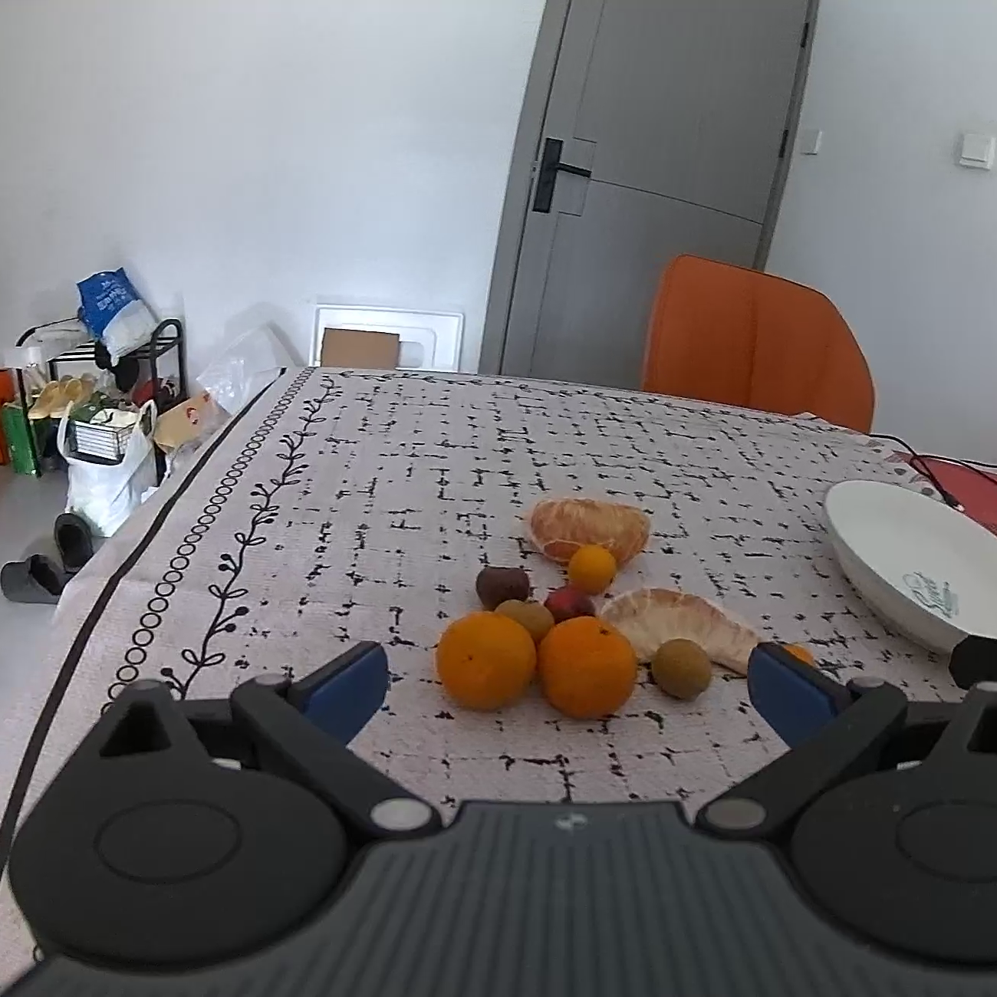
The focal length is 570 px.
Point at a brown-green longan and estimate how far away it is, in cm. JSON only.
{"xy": [681, 668], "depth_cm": 23.6}
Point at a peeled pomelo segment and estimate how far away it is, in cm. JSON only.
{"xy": [679, 626], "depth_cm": 26.6}
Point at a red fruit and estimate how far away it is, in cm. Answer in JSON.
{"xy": [570, 603], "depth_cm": 25.7}
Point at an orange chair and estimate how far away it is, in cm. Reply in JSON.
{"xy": [756, 342], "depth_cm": 90.6}
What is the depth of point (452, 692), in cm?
21.0
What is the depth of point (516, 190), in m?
1.486
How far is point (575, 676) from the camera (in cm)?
21.5
